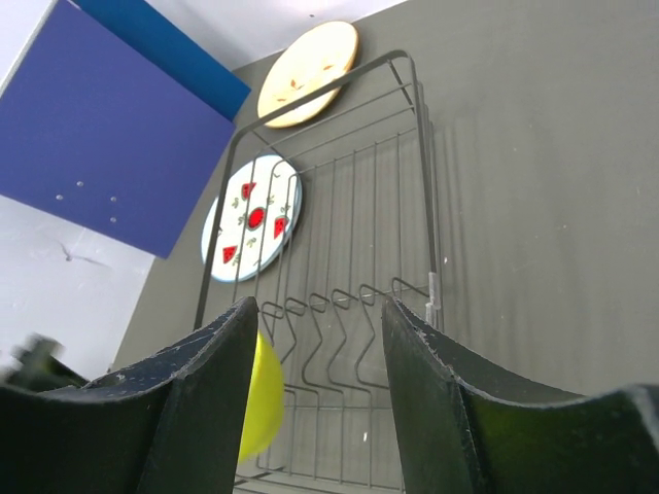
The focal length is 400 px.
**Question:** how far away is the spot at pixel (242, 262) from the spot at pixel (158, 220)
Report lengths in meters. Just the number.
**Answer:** 0.229

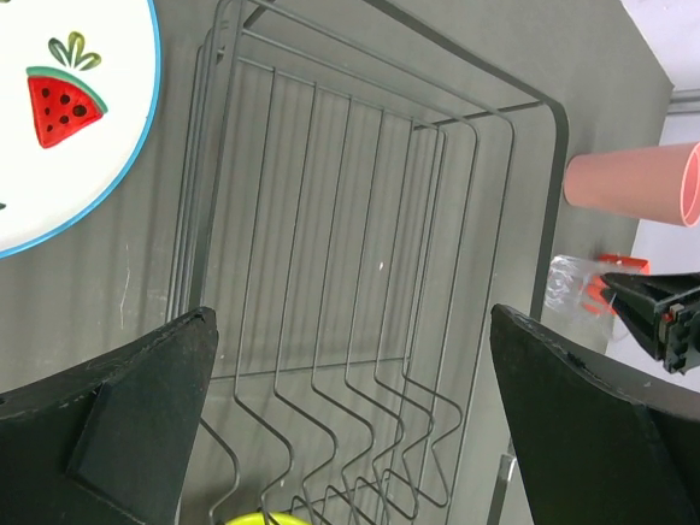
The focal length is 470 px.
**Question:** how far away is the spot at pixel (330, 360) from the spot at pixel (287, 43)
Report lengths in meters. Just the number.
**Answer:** 0.233

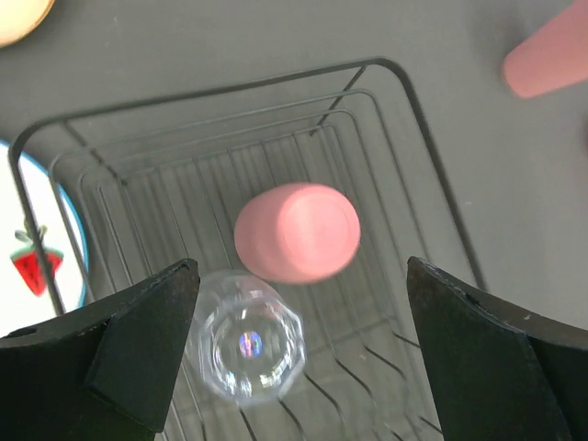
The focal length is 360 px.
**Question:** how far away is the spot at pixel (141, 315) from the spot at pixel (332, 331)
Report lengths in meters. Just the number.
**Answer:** 0.266

